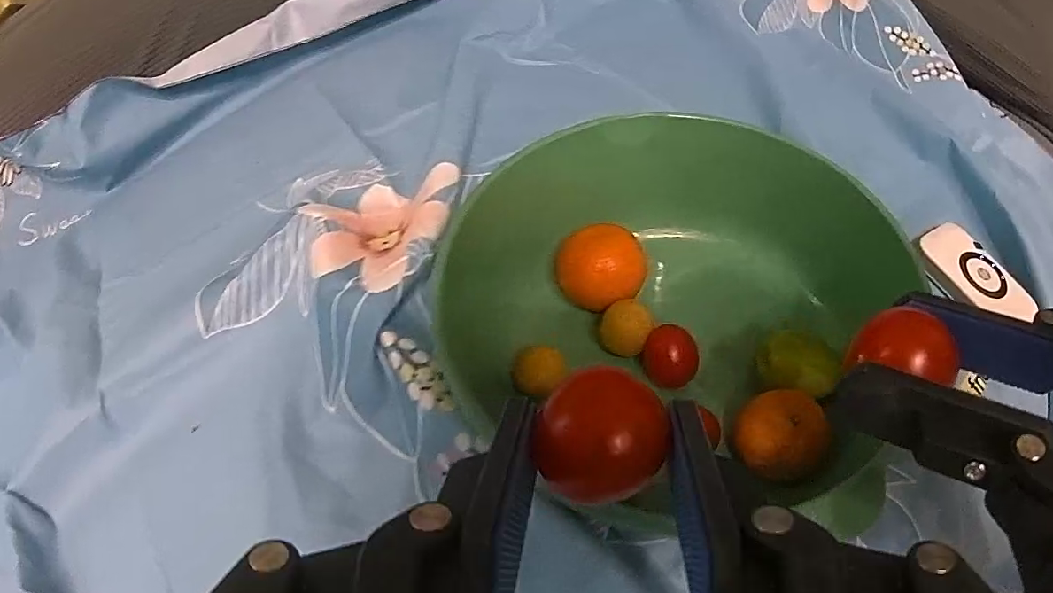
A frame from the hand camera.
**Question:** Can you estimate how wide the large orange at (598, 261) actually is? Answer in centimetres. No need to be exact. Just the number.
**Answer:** 5

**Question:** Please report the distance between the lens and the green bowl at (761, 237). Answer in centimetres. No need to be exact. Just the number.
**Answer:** 30

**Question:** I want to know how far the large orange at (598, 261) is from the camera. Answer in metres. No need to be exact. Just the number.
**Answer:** 0.26

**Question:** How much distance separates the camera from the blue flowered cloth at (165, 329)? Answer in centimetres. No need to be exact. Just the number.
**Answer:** 23

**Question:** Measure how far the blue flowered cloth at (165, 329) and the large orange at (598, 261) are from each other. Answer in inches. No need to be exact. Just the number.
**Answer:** 10

